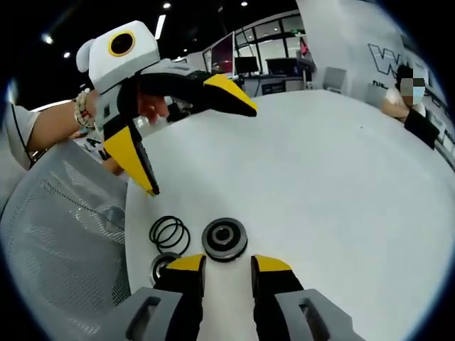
How wide should I open the fingers to get around the wheel?
Answer:
4.1 cm.
Which is nearer to us in this shot, the white desk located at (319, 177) or the wheel?
Answer:
The wheel.
